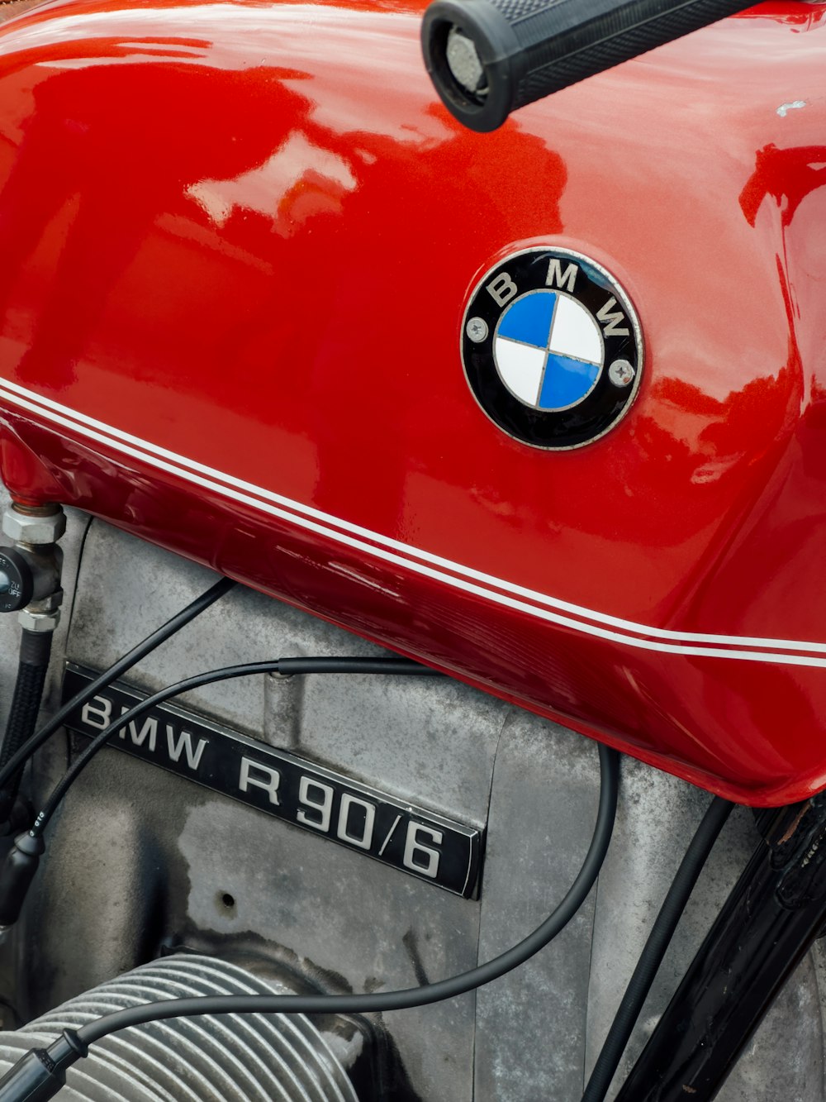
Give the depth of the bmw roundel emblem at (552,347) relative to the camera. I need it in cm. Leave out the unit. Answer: 58.2
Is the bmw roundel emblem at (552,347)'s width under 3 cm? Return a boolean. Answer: False
